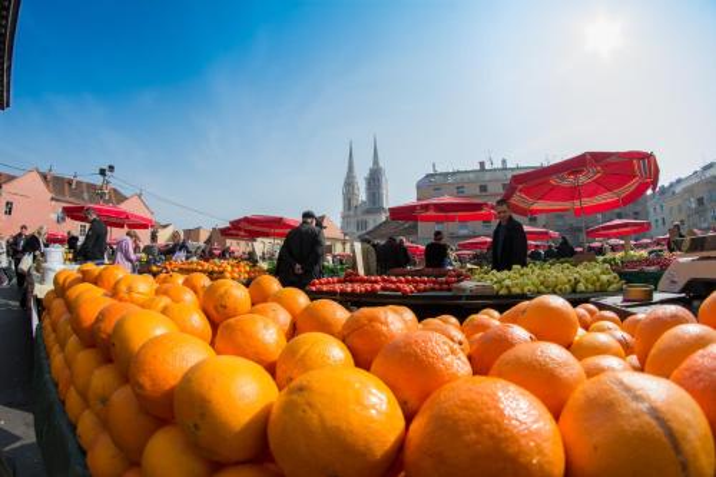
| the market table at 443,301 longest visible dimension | 10.0 ft |
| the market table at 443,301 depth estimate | 14.9 ft |
